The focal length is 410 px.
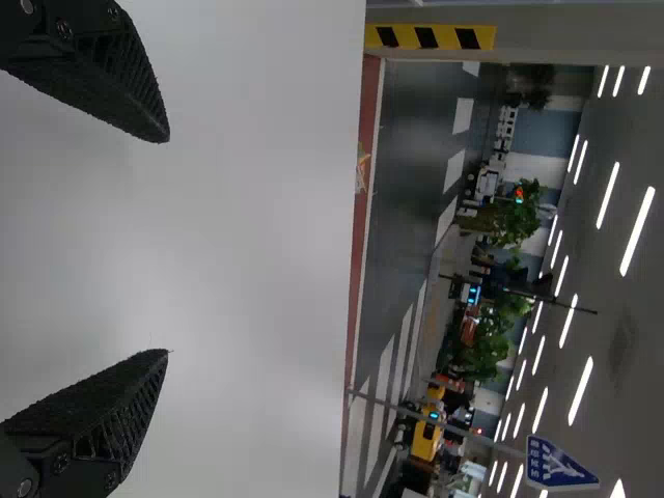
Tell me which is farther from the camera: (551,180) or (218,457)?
(551,180)

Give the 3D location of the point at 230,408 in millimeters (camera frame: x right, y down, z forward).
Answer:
(-96, 157, 389)

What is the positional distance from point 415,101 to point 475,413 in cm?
904.3

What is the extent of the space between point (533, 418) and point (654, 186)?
4982 millimetres

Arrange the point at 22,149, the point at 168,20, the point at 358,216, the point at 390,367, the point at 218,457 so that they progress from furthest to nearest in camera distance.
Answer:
the point at 390,367, the point at 358,216, the point at 218,457, the point at 168,20, the point at 22,149

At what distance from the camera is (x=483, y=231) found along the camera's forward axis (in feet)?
28.259

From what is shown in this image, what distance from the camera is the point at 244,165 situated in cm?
32.9

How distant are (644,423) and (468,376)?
6509 millimetres

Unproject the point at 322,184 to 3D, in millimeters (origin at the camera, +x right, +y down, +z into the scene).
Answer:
(-10, -70, 467)

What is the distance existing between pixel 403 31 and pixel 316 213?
179.1 centimetres

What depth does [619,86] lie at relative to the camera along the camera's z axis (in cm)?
769.2

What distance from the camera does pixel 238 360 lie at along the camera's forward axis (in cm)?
38.4

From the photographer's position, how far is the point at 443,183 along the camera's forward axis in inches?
251.99

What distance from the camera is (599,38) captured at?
162.1 cm

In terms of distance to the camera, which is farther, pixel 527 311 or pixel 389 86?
pixel 527 311

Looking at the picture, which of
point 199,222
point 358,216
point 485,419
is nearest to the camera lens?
point 199,222

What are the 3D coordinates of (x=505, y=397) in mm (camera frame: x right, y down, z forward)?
(4380, 3842, 10163)

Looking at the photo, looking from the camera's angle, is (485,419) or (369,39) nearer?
(369,39)

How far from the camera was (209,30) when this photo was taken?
10.32 inches

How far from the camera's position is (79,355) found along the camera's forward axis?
0.231 meters

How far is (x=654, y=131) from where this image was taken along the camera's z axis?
557.8 centimetres

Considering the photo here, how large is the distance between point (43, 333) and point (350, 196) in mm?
403

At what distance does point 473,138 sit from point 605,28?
7.415 metres
